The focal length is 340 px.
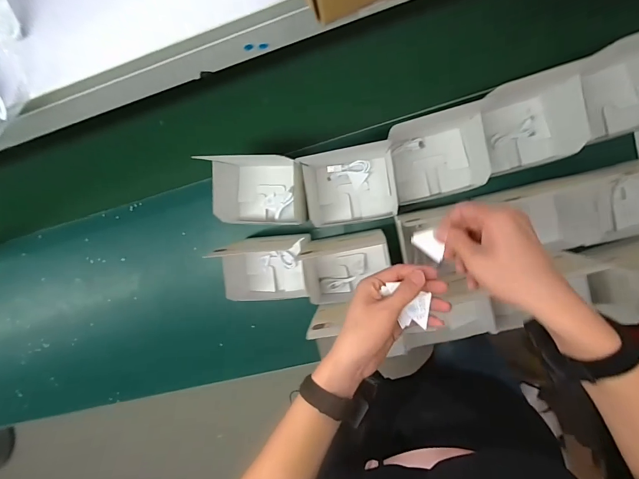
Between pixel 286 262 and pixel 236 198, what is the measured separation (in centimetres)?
16.5

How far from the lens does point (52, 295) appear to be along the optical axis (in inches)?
32.83

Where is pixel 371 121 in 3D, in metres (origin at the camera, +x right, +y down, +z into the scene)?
(0.134, -0.303, 0.886)

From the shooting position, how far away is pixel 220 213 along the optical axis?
2.057 feet

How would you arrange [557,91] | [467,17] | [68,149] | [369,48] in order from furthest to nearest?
[68,149] → [369,48] → [467,17] → [557,91]

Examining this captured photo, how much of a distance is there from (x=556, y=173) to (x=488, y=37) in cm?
32.8

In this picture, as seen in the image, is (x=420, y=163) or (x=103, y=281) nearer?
(x=420, y=163)

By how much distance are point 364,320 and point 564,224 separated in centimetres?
48.9

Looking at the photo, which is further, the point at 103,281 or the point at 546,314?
the point at 103,281

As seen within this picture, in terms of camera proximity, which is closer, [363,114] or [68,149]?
[363,114]

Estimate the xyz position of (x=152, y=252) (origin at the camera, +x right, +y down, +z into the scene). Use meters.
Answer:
(-0.393, 0.031, 0.812)

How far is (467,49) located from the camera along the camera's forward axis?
74.9 cm

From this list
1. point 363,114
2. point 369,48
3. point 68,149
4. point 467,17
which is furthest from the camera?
point 68,149

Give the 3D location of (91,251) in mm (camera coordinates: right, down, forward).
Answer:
(-521, 26, 788)

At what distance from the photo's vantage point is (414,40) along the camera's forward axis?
2.536 ft

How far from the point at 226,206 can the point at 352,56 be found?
471mm

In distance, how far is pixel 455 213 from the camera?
0.384m

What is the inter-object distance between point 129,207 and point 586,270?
0.873m

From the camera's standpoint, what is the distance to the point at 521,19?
67.4 cm

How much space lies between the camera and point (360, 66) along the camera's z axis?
2.679 ft

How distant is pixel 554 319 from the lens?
1.040 ft

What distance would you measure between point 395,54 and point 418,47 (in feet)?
0.169

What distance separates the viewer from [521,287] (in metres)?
0.329
